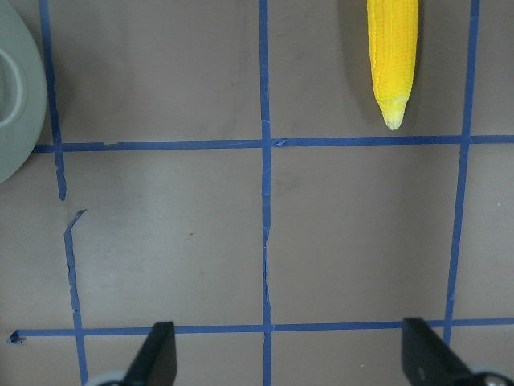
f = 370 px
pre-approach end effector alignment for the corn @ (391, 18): Right by 11.9 centimeters, up by 21.1 centimeters
